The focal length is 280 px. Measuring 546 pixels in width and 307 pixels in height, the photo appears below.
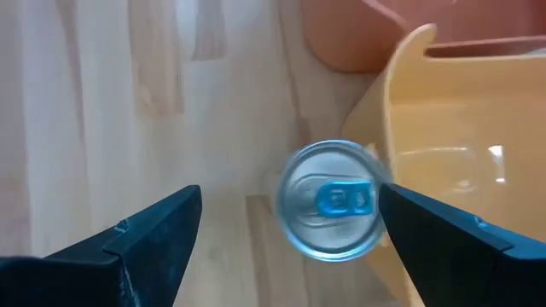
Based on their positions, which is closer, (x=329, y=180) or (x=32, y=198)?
(x=329, y=180)

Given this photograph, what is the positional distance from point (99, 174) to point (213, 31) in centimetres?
16.2

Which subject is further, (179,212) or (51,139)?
(51,139)

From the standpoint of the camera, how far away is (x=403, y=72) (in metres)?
0.204

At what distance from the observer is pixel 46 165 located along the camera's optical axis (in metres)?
0.229

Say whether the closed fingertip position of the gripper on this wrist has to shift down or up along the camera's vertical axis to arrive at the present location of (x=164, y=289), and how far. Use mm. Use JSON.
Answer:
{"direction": "down", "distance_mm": 19}

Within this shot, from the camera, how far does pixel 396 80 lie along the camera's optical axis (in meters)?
0.214

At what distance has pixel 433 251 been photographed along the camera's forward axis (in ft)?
0.256

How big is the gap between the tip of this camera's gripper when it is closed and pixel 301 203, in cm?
0.8

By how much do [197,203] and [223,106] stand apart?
16.2cm

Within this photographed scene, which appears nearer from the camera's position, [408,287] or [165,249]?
[165,249]

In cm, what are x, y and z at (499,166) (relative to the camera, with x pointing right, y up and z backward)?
(22.0, -1.3, -26.4)

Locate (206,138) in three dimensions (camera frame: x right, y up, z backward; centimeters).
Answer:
(-5.7, 1.3, -24.4)

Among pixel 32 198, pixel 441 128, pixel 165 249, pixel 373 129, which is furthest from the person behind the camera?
pixel 441 128

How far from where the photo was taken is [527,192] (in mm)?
262

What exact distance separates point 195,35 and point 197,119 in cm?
7.9

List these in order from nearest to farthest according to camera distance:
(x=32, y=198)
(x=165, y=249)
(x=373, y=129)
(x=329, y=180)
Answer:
(x=165, y=249)
(x=329, y=180)
(x=373, y=129)
(x=32, y=198)

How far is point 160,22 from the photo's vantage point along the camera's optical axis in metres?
0.251

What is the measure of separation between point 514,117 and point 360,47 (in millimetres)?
187

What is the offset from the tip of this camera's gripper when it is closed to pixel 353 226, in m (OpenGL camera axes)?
(0.024, -0.013, -0.008)

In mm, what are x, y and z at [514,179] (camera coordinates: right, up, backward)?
(234, -26, -263)

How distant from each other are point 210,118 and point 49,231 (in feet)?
0.528

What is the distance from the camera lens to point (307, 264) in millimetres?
241

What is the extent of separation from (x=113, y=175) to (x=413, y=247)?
23.2cm

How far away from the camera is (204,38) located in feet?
0.833

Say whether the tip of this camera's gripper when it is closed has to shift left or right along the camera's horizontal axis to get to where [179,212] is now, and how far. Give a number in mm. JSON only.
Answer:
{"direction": "left", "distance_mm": 38}

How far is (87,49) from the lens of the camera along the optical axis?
24.2 centimetres
